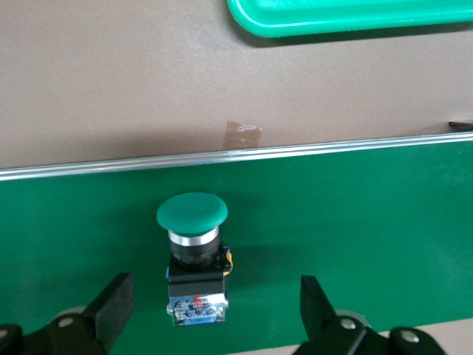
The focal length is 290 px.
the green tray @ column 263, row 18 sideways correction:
right: 1.1 inches
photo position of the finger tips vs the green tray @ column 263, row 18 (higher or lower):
lower
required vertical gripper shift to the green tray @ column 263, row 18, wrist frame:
up: 6.6 inches
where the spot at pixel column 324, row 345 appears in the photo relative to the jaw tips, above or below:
below
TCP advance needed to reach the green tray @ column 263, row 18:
2.2 inches
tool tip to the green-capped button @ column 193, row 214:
1.7 inches
